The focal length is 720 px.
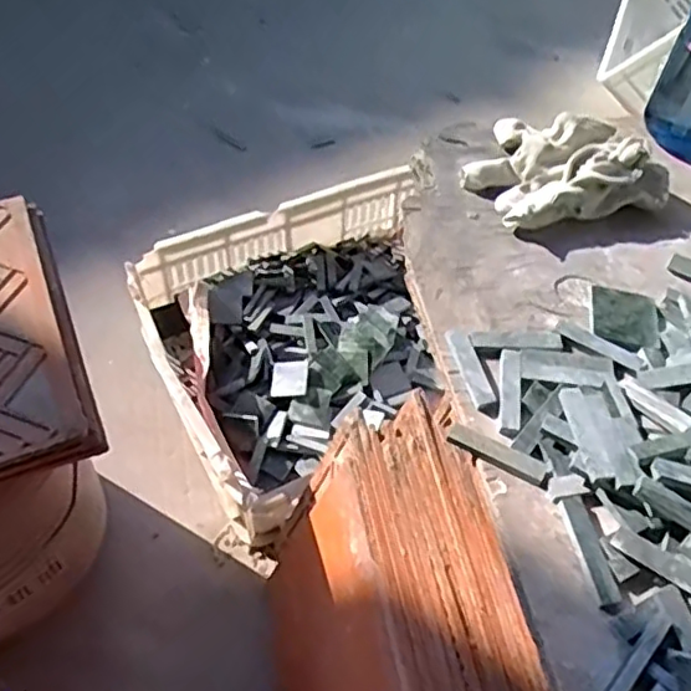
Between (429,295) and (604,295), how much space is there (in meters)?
0.12

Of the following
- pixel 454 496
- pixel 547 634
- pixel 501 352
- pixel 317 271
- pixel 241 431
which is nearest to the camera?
pixel 547 634

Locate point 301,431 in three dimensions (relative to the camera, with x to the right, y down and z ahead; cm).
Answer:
(-5.4, 10.6, 88.4)

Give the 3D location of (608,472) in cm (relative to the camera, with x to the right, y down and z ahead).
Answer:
(15.0, 7.3, 41.2)

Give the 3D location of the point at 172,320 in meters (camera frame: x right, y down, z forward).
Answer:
(-0.222, -0.033, 0.923)

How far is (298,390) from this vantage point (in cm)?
88.7

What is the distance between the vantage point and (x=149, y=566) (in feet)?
2.79

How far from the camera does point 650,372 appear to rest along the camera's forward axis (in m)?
0.47

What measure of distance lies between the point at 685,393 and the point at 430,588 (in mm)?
247

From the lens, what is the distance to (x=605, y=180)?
54.1 centimetres

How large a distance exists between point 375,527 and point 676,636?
0.26 metres

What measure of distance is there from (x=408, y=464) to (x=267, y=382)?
0.31m

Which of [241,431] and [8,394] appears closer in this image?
[8,394]

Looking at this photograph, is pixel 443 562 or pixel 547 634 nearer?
pixel 547 634

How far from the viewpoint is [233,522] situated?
2.813 feet

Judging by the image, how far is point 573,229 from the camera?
0.55 m

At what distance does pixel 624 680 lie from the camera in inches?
14.31

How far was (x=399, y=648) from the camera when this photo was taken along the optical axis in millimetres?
551

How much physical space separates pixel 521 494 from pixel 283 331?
21.33 inches

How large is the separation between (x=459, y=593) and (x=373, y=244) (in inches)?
22.72

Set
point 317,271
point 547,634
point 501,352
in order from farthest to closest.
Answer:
point 317,271, point 501,352, point 547,634

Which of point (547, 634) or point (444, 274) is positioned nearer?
point (547, 634)

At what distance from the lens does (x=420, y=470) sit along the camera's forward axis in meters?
0.62
